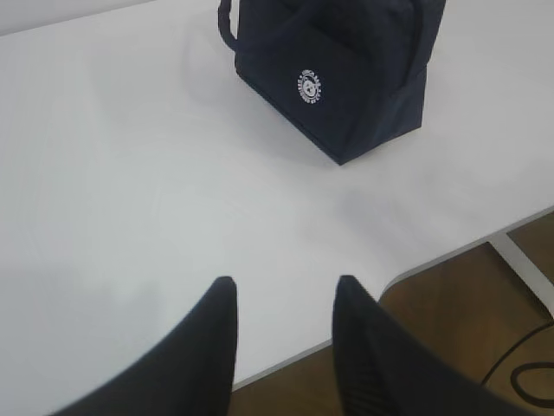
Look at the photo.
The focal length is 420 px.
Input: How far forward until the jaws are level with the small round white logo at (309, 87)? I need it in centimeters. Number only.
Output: 35.0
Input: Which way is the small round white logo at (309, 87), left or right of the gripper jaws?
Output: right
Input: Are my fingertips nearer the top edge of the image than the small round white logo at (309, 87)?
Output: no
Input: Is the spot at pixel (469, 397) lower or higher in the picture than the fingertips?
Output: lower
